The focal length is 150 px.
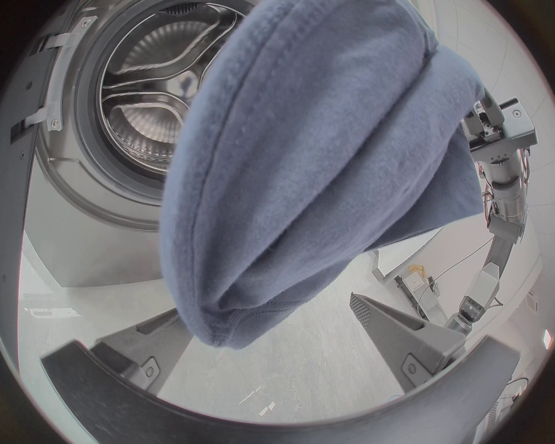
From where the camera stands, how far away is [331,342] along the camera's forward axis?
54.8cm

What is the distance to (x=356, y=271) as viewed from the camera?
129.2 cm

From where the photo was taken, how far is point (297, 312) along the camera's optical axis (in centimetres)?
59.1

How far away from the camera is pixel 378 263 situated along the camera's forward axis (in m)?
1.552

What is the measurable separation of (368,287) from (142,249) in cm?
159.1

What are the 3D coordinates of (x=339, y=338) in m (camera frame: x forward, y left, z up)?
(0.583, -0.304, -0.578)

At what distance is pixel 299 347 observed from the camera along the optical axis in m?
0.460

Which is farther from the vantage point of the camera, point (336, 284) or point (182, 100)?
point (336, 284)

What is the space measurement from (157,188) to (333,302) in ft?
3.120

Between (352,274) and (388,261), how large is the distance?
597 millimetres

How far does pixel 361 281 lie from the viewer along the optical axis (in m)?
1.212

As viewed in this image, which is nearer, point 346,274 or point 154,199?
point 154,199

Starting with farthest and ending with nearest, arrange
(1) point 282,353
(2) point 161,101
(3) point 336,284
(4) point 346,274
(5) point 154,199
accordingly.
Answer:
(4) point 346,274
(3) point 336,284
(1) point 282,353
(2) point 161,101
(5) point 154,199

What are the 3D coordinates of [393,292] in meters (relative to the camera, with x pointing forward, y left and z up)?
(1.477, -1.462, -0.905)

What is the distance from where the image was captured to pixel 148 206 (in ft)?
0.640

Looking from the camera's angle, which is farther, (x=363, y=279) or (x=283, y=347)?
(x=363, y=279)

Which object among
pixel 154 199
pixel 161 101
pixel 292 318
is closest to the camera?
pixel 154 199

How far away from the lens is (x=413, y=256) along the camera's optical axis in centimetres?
120.1

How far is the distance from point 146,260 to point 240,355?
370 millimetres

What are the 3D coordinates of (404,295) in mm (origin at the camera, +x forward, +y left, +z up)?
(1652, -1888, -1104)

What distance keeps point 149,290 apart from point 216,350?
254 millimetres

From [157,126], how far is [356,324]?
1.270m

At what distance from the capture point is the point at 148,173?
0.677 feet
